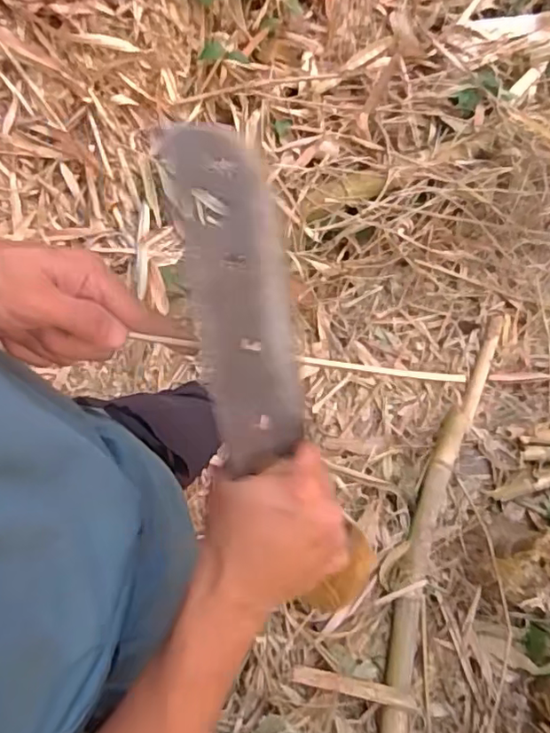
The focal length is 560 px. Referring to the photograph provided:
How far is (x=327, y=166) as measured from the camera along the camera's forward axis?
4.649ft

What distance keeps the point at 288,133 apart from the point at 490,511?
111.7 cm

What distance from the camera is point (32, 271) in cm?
32.2

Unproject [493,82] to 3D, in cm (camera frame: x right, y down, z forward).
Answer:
(62.3, -80.8, 161.1)

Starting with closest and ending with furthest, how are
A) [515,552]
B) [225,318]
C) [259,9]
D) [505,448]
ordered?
[225,318], [515,552], [259,9], [505,448]

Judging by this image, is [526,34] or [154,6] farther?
[526,34]

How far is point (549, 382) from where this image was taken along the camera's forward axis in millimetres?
1594

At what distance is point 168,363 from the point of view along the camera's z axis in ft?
4.727

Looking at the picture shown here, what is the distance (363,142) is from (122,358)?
32.64 inches

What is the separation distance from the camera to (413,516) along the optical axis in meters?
1.397

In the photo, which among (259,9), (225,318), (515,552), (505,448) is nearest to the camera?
(225,318)

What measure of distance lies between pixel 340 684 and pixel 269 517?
107.4 cm

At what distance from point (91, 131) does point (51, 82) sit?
12.6 cm

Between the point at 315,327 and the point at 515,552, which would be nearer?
the point at 515,552

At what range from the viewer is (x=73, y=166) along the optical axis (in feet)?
4.175

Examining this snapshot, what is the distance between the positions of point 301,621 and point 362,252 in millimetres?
949

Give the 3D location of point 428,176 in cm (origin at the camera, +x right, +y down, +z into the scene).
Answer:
(40.2, -49.7, 147.6)

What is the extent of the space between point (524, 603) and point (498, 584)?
0.073 meters

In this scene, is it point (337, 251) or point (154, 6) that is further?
point (337, 251)

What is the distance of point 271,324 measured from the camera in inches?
14.04

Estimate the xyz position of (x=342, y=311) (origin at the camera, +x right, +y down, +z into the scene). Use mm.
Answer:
(193, -158, 1606)

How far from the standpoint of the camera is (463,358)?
1610mm

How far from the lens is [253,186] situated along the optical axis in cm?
32.0
